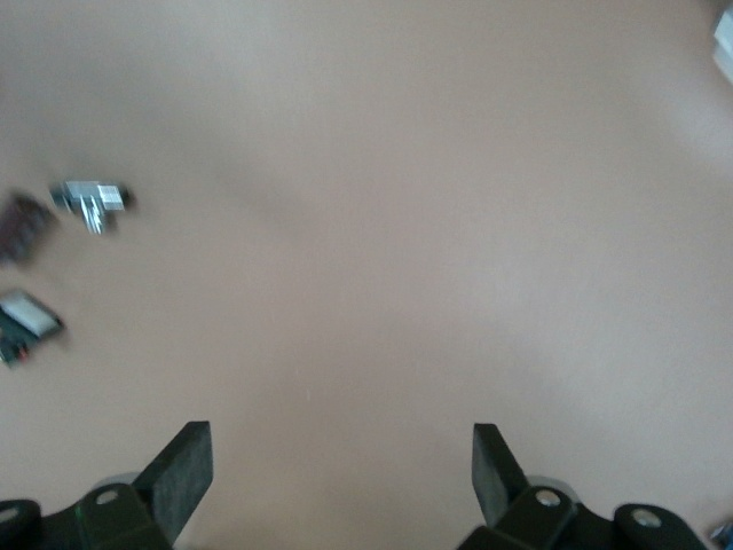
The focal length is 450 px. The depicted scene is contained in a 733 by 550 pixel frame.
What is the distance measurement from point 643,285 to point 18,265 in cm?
57.7

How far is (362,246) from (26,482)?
1.377 feet

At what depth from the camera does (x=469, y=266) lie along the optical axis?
40.6 centimetres

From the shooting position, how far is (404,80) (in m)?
0.37

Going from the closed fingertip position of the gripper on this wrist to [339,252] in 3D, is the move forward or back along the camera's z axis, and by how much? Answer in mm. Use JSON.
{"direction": "forward", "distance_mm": 239}

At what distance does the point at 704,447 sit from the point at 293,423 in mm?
415

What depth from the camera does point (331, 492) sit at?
0.45 metres

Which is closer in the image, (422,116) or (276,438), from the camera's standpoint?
(422,116)

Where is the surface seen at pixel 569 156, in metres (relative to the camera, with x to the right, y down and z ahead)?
(0.175, -0.108, 0.387)

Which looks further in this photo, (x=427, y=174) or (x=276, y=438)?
(x=276, y=438)

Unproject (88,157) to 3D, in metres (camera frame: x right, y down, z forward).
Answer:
(-0.246, -0.107, 0.385)

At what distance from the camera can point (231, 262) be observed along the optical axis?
404mm

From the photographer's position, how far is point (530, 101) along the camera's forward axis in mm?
377

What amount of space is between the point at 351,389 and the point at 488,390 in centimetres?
13.4

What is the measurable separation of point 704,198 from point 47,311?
24.06 inches

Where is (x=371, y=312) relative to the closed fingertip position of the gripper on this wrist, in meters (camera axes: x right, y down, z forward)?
(0.012, -0.032, 0.250)

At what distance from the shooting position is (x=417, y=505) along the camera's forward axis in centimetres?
45.8

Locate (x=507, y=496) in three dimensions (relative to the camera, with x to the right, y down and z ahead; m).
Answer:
(0.035, 0.056, 0.113)

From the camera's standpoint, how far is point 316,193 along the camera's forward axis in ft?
1.29

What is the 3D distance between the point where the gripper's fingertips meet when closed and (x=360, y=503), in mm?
338

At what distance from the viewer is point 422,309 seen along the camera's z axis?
1.359 feet

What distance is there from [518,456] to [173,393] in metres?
0.35

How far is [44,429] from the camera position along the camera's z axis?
438 mm

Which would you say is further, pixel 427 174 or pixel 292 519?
pixel 292 519

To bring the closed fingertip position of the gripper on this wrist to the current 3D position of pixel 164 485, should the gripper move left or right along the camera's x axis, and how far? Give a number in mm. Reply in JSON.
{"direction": "left", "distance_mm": 45}

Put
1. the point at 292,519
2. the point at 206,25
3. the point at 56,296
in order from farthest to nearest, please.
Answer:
1. the point at 292,519
2. the point at 56,296
3. the point at 206,25

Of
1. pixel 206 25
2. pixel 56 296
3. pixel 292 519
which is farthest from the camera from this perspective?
pixel 292 519
